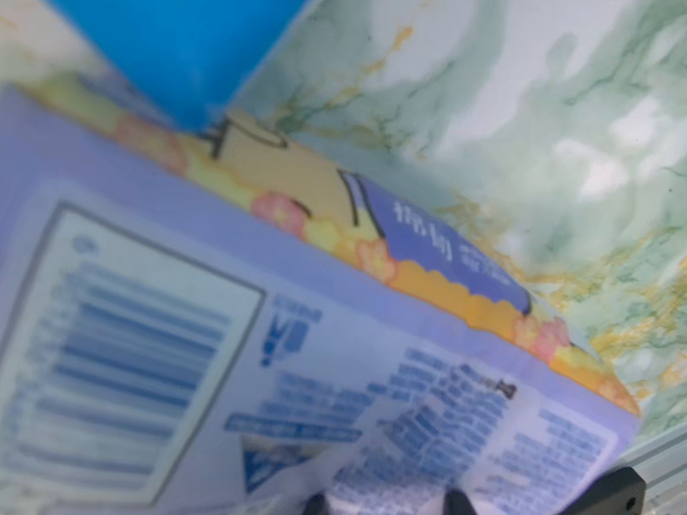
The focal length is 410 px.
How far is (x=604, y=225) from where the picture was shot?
0.142 metres

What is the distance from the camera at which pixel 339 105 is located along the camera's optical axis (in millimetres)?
107

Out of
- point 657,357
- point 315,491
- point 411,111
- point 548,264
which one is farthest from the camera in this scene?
point 657,357

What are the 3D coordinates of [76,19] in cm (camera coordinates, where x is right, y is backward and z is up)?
(-5.1, -8.7, 4.3)

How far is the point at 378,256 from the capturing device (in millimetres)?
72

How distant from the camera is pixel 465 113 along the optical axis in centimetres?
11.5

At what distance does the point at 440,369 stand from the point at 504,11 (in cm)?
8.8

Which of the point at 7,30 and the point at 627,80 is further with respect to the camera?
the point at 627,80

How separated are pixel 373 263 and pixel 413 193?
5.5 cm

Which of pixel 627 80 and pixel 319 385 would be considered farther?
pixel 627 80

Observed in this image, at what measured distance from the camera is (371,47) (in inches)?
4.07

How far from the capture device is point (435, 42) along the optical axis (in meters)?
0.106

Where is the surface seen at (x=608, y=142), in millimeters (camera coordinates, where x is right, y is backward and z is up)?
(86, -130, 35)

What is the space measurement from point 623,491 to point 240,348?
24.3cm

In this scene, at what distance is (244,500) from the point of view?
0.080 m

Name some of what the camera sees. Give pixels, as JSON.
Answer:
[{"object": "lavender pack", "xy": [146, 337]}]

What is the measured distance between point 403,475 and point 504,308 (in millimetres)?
41

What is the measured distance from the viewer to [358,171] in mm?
114
